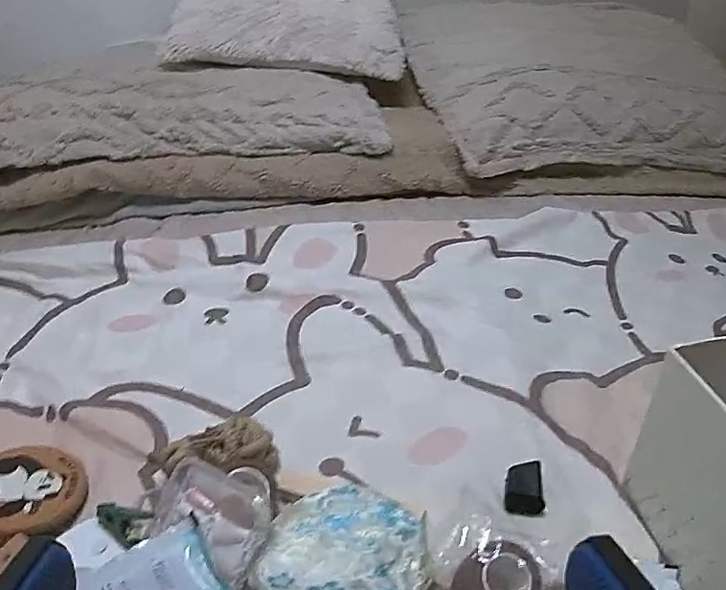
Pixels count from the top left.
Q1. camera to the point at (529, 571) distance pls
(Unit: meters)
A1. approx. 0.276m

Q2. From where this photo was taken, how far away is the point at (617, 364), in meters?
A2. approx. 0.490m

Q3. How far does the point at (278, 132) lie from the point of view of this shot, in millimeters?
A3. approx. 772mm

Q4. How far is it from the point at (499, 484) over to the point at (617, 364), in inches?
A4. approx. 7.7in

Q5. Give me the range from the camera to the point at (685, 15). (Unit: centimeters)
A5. approx. 120.8cm

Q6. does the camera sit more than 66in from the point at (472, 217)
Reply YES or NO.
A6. NO

